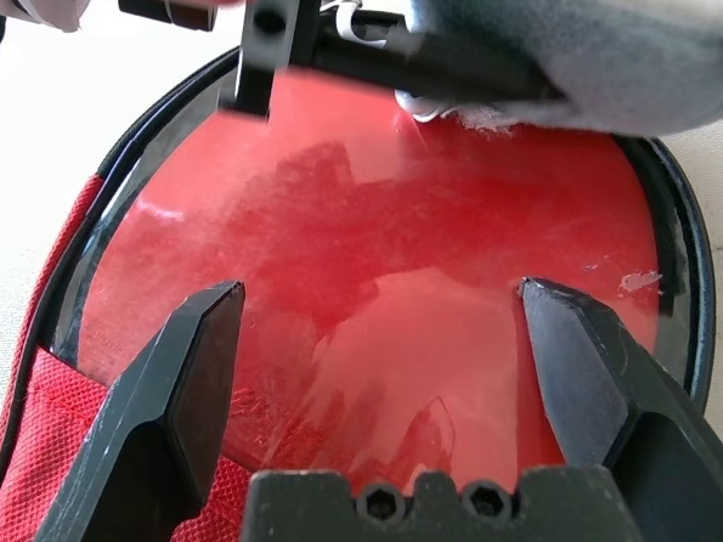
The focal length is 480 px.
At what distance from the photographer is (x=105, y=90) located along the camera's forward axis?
8.25 inches

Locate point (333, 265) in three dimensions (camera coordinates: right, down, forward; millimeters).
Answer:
(-9, -2, 147)

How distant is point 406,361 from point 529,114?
0.078 m

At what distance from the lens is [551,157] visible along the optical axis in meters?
0.155

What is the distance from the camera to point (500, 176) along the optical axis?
0.506ft

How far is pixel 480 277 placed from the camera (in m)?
0.144

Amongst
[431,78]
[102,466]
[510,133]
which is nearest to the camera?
[102,466]

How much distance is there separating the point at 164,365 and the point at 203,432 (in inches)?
0.60

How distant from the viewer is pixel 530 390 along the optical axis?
0.129 m

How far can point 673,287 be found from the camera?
0.140m

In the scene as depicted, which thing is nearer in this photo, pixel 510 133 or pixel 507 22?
pixel 507 22

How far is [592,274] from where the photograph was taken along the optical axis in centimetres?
14.1

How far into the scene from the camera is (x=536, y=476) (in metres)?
0.062

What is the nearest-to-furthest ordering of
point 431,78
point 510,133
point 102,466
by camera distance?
point 102,466 < point 431,78 < point 510,133

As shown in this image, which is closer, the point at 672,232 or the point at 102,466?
the point at 102,466

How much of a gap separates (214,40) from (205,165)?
8.3 centimetres

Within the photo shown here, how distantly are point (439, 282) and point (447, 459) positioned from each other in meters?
0.049

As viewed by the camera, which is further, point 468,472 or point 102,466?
point 468,472

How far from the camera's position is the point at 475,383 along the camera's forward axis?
5.15 inches

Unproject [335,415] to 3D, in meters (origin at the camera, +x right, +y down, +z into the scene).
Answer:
(-0.007, 0.039, 0.130)

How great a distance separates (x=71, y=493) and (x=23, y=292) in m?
0.141

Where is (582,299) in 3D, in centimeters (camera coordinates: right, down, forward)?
(4.8, 0.6, 10.5)

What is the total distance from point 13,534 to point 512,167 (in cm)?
17.6
